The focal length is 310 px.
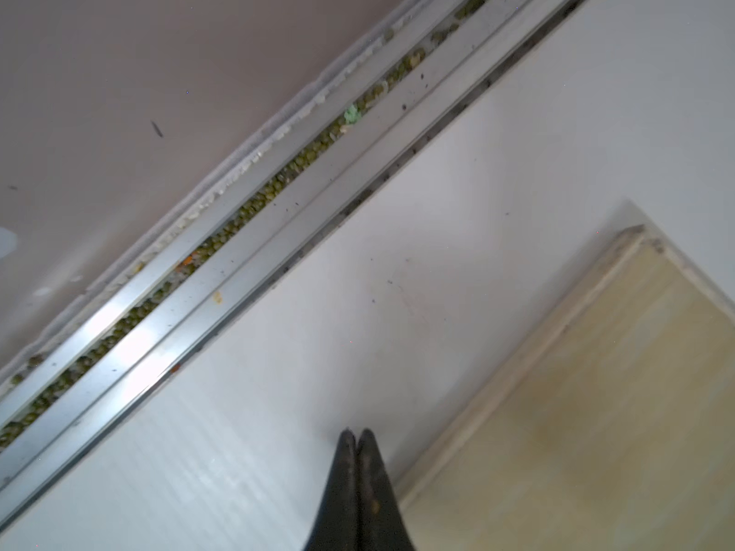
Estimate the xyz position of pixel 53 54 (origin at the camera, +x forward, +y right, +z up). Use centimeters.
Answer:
(6.9, -7.4, 4.9)

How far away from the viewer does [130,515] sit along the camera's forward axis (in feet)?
0.319

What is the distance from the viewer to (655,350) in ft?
0.324

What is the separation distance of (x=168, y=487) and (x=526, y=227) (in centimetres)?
13.8

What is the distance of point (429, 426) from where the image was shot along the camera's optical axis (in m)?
0.098

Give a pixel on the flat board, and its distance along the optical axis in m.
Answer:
(630, 382), 0.098 m

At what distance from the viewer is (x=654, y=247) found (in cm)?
9.7

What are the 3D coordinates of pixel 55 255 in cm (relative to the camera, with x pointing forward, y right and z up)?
(11.5, -12.2, 0.7)

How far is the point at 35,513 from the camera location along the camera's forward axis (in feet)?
0.319

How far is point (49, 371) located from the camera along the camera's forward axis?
145 mm

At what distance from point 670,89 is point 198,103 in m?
0.159

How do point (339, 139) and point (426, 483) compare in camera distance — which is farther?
point (339, 139)

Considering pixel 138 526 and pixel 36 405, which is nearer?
pixel 138 526

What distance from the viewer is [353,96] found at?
0.150 metres

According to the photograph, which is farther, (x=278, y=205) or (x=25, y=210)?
(x=278, y=205)

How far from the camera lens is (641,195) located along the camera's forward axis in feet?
0.332

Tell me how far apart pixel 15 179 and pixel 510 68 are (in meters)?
0.154

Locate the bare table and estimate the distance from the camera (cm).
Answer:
[297, 382], 9.9 cm
